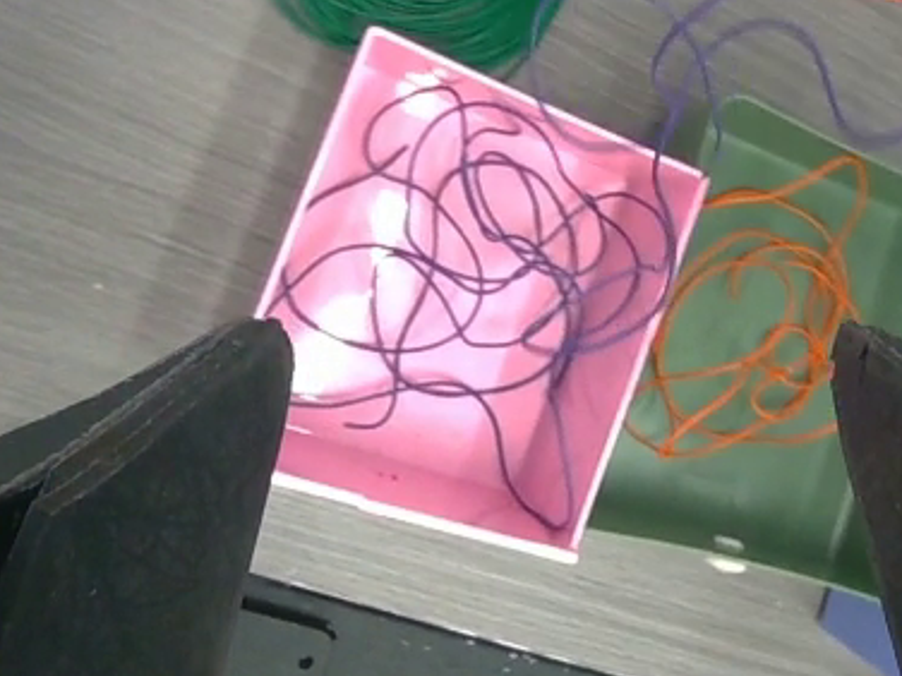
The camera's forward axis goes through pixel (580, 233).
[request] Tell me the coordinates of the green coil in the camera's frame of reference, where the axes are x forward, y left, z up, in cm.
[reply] [42.3, 4.6, 9.4]
